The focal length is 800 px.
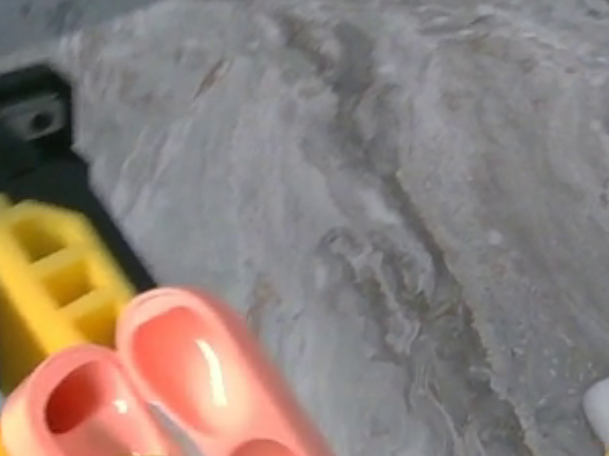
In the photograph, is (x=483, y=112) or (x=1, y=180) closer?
(x=1, y=180)

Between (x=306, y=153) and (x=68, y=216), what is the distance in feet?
1.34

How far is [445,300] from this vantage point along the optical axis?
1.618ft

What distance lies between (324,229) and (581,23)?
286mm

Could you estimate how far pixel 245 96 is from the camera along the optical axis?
62.0 cm

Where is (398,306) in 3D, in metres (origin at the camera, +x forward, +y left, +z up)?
(0.496, -0.059, -0.048)

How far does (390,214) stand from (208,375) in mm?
400

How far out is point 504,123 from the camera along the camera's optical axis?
1.878 ft

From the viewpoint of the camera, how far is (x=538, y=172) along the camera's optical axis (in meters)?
0.54

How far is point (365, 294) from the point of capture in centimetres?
50.4

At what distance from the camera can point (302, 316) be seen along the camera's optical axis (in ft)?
1.64

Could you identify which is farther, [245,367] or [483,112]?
[483,112]

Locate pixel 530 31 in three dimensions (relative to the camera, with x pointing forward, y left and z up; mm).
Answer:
(627, -184, 160)

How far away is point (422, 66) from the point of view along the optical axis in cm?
61.7

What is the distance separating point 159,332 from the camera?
14.6 centimetres

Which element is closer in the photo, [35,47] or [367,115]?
[367,115]

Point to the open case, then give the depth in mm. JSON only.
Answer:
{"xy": [225, 440], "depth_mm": 143}

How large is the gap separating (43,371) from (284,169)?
43.4cm
